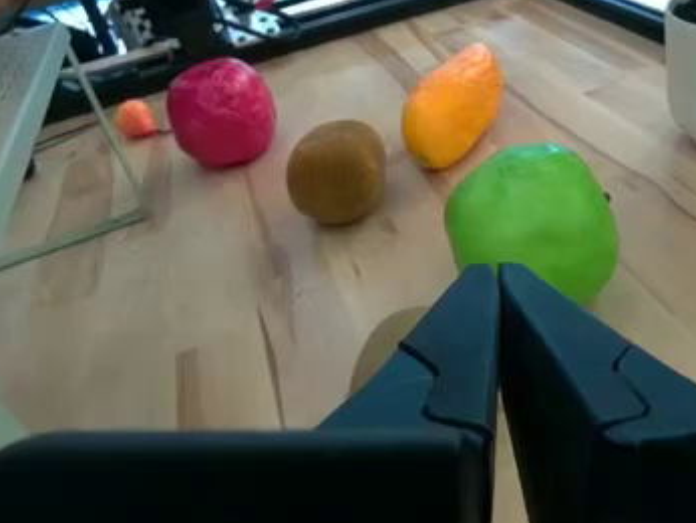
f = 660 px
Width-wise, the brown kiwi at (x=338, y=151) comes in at 5.6cm.
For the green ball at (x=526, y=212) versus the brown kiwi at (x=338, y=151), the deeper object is the brown kiwi.
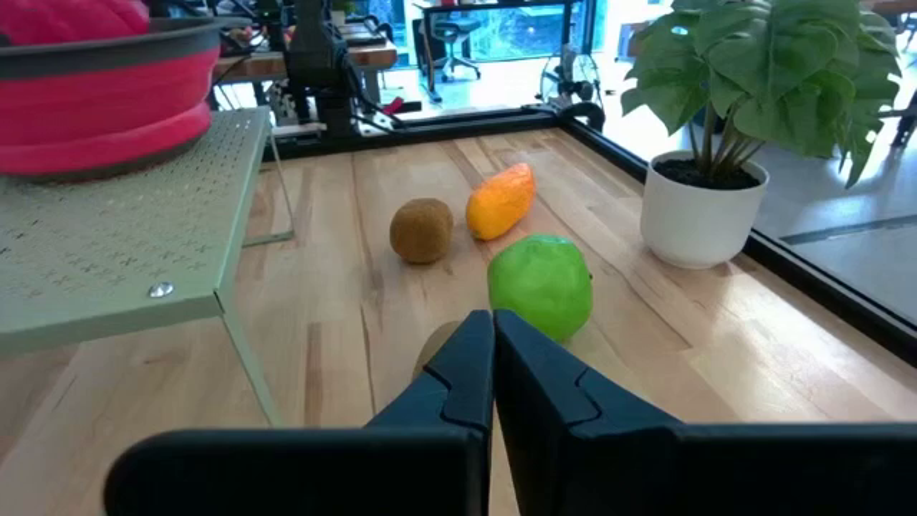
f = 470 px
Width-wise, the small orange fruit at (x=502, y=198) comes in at 5.1cm.
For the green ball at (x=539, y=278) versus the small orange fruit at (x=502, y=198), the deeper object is the small orange fruit.
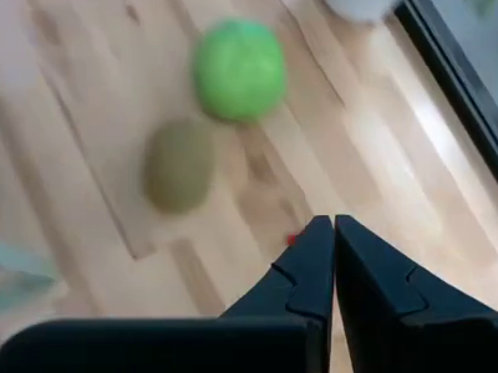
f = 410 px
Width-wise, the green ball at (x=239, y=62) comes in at 6.9cm.
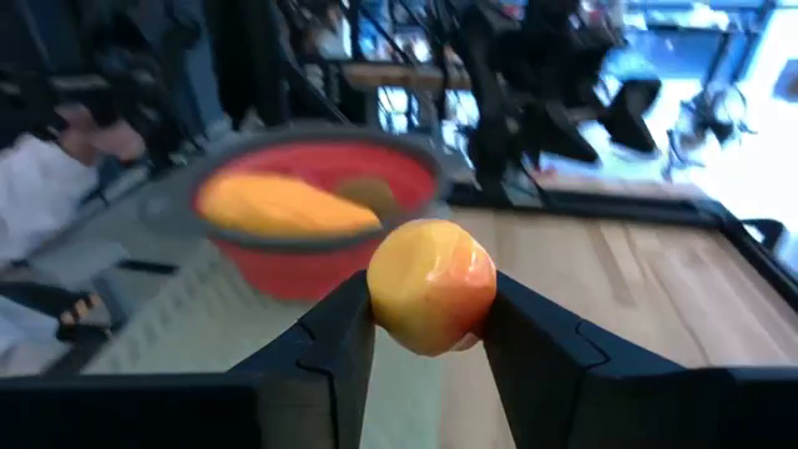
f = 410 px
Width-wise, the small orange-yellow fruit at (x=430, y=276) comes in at 3.0cm.
